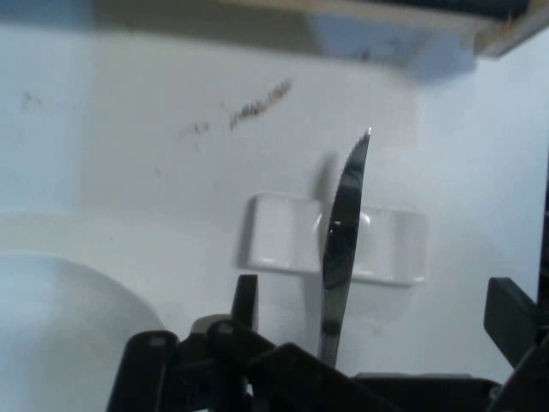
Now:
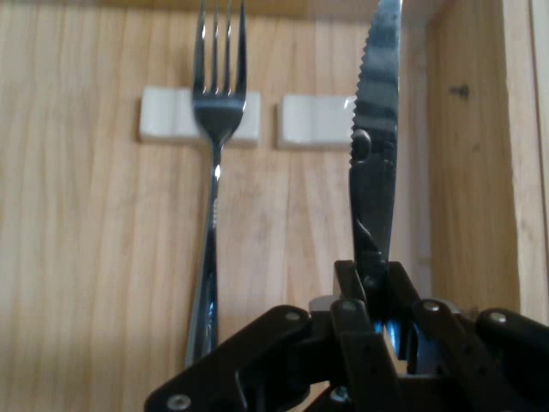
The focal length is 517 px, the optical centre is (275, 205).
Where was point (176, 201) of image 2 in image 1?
out of view
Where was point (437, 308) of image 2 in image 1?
on the gripper
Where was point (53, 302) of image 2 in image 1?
out of view
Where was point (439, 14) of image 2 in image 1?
out of view
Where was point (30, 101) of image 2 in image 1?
out of view
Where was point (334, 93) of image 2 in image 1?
out of view
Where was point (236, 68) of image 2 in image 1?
out of view
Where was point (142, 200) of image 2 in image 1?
out of view
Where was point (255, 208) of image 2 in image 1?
out of view
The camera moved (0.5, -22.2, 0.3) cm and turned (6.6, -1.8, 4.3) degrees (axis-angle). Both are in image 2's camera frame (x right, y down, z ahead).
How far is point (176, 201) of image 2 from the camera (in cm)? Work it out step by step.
Same point in image 1: out of view, so can't triangulate
Depth by eye ≈ 33.3 cm
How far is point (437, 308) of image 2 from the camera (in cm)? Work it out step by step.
Same point in image 1: it moves with the camera, so can't triangulate
Depth by eye ≈ 13.3 cm
